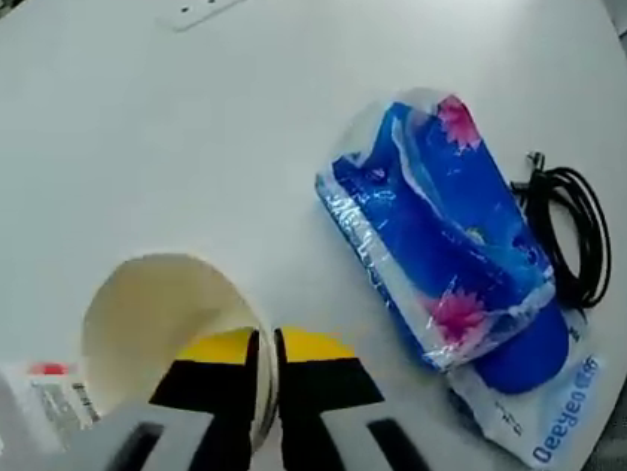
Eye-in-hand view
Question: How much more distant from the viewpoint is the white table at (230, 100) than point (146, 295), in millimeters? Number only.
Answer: 126

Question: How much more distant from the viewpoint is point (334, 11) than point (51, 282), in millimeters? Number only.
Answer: 110

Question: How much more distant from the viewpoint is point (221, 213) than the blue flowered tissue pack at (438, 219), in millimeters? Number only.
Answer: 36

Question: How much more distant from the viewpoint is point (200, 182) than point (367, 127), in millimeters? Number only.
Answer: 35

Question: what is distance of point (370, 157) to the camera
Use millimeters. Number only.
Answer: 162

